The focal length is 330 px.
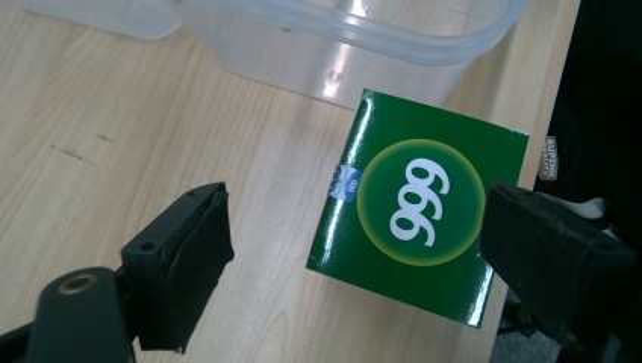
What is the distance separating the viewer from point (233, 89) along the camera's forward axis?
0.24 meters

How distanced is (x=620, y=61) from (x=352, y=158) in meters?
0.24

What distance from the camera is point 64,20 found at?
26.8cm

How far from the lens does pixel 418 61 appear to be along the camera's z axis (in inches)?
5.42

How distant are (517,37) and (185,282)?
267mm

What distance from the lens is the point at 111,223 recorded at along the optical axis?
235 millimetres

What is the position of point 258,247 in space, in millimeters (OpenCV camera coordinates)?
(-43, 45, 224)

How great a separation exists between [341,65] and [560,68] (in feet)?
0.53

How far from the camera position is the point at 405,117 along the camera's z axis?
0.15 m

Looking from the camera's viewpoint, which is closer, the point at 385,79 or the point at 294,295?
the point at 385,79

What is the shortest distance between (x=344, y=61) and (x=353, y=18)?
3.6 cm

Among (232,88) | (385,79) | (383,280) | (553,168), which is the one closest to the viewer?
(383,280)

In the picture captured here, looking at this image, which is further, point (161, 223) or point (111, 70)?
point (111, 70)

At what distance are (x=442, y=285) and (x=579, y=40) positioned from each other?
0.844 feet

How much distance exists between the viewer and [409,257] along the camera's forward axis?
5.45 inches

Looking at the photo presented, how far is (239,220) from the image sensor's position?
227 mm

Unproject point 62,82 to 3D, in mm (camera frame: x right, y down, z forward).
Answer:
(-204, -79, 258)

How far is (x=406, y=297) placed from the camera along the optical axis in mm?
136

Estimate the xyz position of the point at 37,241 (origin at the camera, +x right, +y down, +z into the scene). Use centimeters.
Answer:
(-20.7, 4.3, 23.8)

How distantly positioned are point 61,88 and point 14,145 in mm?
56

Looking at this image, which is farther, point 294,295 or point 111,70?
point 111,70

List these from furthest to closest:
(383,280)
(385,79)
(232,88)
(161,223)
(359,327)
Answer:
(232,88)
(359,327)
(385,79)
(383,280)
(161,223)

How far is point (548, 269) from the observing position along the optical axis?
71 millimetres
